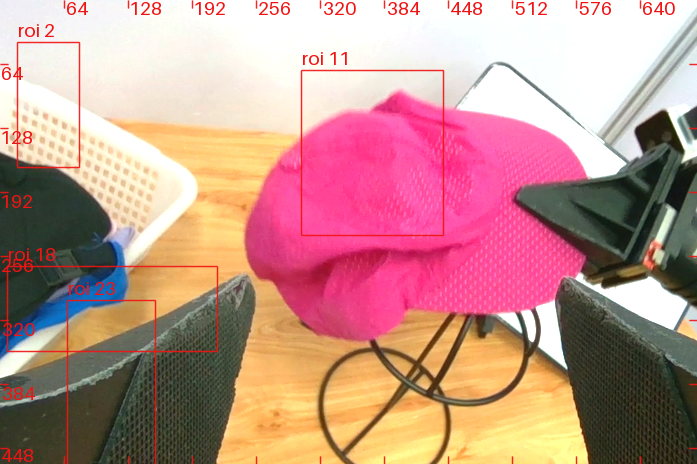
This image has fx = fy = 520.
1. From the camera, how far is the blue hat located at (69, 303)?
approximately 353 mm
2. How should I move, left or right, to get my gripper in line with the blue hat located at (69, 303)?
left
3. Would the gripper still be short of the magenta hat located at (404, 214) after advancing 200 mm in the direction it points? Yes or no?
no
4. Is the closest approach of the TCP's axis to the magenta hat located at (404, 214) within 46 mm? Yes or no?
no
